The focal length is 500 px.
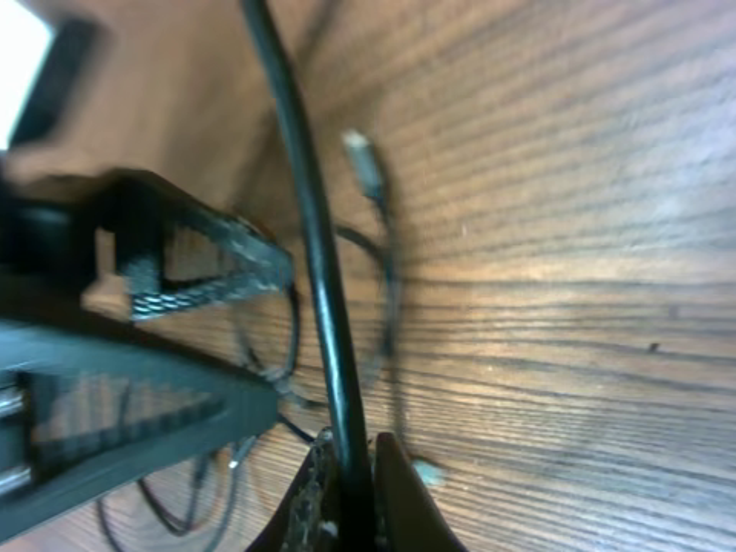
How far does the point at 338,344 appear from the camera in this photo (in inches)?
3.40

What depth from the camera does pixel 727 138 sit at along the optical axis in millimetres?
145

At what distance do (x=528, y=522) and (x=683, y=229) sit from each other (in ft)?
0.406

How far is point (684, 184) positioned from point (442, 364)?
111mm

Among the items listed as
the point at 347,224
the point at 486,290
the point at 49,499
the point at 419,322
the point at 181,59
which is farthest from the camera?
the point at 181,59

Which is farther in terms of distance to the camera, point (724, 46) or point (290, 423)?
point (290, 423)

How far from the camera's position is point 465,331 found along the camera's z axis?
20.5cm

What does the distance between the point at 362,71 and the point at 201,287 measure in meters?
0.122

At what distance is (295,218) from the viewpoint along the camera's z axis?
0.851ft

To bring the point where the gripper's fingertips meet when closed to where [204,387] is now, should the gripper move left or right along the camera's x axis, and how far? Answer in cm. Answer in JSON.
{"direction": "left", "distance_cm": 4.1}

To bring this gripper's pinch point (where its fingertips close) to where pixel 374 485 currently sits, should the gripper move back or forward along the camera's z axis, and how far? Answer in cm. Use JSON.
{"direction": "back", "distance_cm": 2.2}

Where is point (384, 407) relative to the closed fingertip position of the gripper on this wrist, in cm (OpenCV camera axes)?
(0.7, 2.7, 13.9)

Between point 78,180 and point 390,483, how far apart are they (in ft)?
0.573

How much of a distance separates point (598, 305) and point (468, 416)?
0.233 ft

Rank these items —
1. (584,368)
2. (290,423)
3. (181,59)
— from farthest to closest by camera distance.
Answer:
1. (181,59)
2. (290,423)
3. (584,368)

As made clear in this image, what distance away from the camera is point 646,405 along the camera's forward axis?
0.165 meters

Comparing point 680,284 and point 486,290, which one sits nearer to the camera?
point 680,284

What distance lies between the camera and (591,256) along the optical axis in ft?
0.564

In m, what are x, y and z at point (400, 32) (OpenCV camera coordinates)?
(0.014, -0.104, 0.211)

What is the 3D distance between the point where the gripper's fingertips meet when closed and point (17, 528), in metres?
0.089

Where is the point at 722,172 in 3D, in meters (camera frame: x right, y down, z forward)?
(0.106, -0.031, 0.146)

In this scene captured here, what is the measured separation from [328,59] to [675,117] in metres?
0.153

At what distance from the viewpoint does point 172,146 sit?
328 millimetres

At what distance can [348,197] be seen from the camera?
0.236 meters

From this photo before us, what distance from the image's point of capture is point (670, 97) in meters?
0.153

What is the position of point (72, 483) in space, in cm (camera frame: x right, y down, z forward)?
(-7.2, 5.1, 12.1)
